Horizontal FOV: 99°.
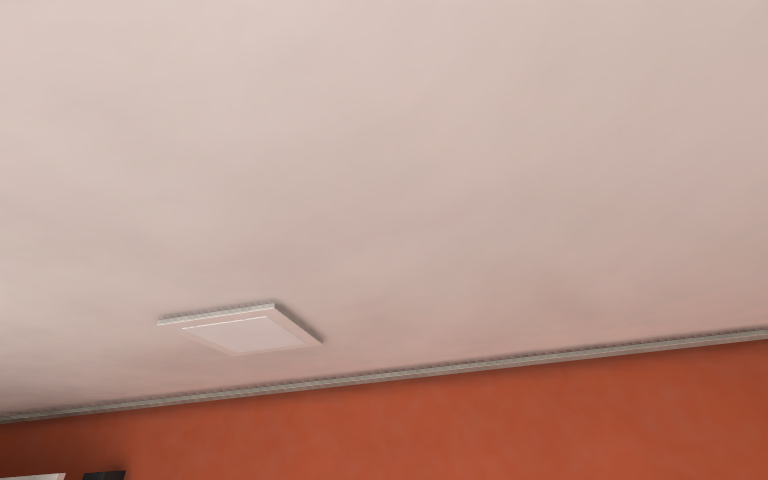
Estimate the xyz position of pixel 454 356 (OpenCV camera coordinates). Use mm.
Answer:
(149, 247, 702)

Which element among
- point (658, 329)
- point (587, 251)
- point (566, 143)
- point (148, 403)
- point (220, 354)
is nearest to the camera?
point (566, 143)

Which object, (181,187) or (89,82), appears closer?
(89,82)

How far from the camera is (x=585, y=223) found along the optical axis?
305 millimetres

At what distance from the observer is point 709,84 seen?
191 mm

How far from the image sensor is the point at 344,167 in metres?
0.226

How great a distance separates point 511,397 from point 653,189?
0.609 m

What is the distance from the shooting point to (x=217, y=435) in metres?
0.814

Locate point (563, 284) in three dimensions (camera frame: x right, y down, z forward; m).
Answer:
(0.227, 0.056, 0.420)

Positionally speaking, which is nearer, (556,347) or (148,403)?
(556,347)

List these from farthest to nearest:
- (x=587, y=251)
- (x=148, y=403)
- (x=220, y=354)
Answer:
(x=148, y=403) → (x=220, y=354) → (x=587, y=251)

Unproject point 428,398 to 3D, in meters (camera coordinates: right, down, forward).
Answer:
(0.103, 0.366, 0.765)

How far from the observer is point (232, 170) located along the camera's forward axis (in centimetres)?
22.1

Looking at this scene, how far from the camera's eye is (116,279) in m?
0.332

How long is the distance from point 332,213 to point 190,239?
127 millimetres

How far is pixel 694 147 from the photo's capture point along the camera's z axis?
9.17 inches

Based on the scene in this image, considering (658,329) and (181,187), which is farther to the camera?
(658,329)

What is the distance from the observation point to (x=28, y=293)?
1.130 ft

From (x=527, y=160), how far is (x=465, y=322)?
0.342 metres

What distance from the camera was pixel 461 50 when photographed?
16.5cm

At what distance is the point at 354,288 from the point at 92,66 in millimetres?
288

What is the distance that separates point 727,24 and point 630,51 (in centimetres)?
4.3

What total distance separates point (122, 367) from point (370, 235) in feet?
1.965
